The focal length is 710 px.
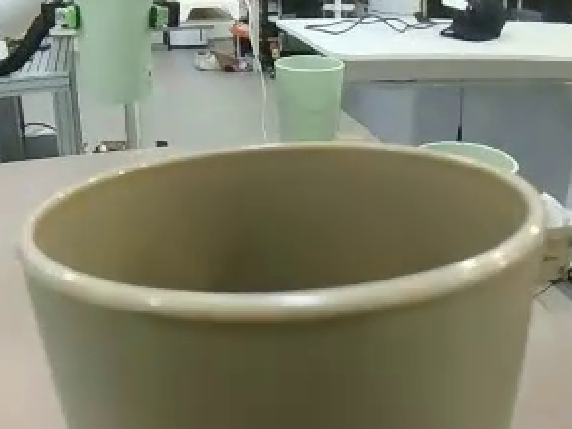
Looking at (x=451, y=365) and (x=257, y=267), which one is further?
(x=257, y=267)

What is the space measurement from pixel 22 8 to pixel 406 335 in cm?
87.0

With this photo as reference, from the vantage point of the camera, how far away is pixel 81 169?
3.251ft

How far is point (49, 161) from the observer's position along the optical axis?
1.012 meters

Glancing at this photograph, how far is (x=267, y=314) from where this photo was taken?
66 mm

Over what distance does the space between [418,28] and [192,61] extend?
380.3 cm

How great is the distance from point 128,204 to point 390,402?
6.4 cm

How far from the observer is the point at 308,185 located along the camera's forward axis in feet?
0.424

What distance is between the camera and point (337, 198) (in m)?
0.128

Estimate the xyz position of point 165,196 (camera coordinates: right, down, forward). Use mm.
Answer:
(-21, -3, 124)

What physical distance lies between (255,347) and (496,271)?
2.8 centimetres

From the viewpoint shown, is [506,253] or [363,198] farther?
[363,198]

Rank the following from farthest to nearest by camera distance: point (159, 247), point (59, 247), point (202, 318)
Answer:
point (159, 247) → point (59, 247) → point (202, 318)

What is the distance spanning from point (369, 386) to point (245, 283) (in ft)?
0.216

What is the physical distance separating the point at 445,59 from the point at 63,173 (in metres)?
1.160

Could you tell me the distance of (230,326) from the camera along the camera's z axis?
0.067 meters

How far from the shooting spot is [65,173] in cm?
96.9

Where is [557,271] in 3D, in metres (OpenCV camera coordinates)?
(0.980, 0.198, 2.409)

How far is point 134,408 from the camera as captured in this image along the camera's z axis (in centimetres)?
7.5

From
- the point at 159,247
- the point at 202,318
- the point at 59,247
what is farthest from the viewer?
the point at 159,247

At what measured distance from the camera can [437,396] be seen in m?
0.075

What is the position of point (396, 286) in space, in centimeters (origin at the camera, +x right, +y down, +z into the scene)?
(1.1, 0.7, 6.9)

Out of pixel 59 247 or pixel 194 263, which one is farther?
pixel 194 263
